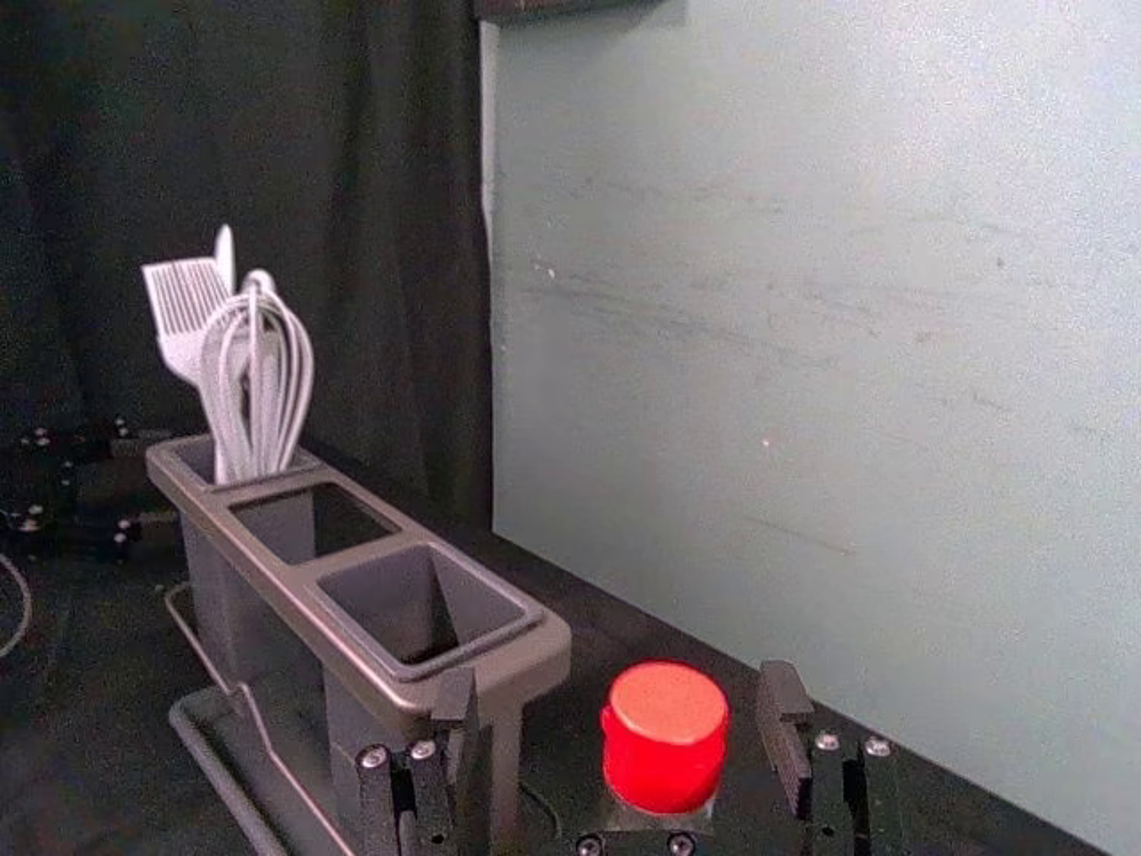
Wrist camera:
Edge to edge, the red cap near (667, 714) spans 2.8 centimeters.
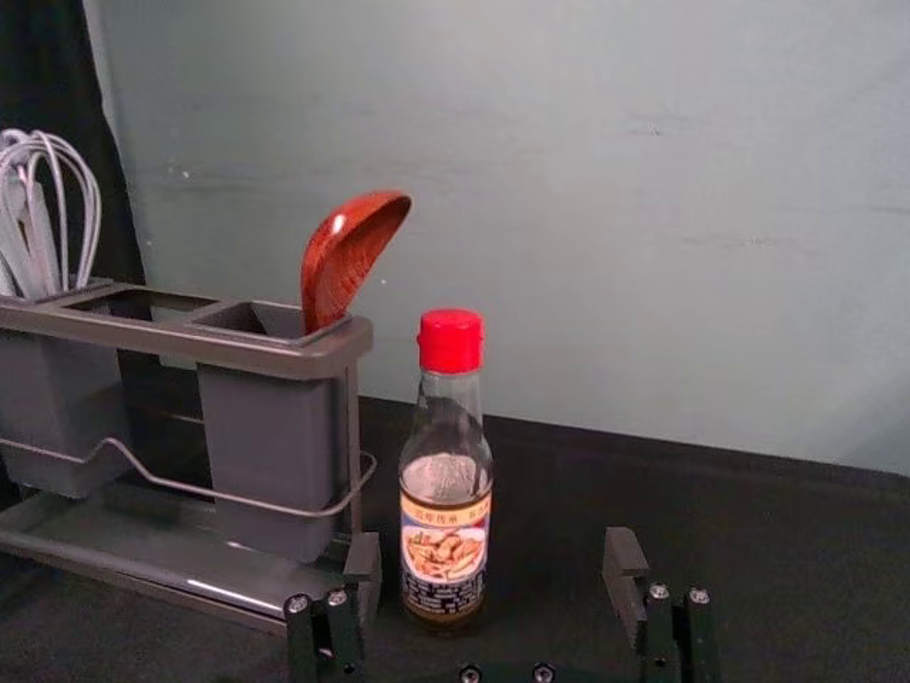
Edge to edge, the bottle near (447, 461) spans 4.3 centimeters.
